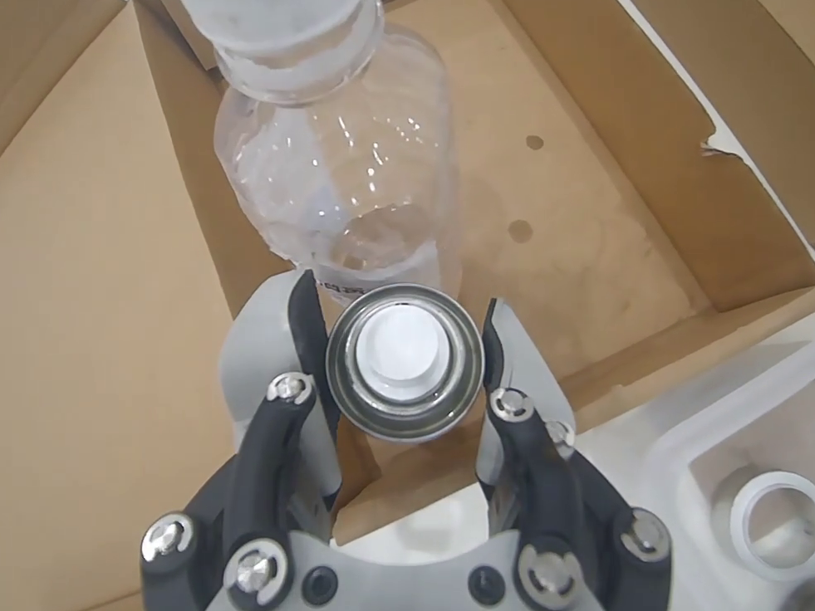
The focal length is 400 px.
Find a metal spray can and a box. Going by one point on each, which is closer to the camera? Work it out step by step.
Metal spray can: pixel (405, 359), depth ≈ 10.6 cm
Box: pixel (91, 251), depth ≈ 20.6 cm
Depths: 10.6 < 20.6
Answer: metal spray can
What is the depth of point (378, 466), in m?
0.21
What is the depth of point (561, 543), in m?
0.06
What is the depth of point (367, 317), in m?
0.11
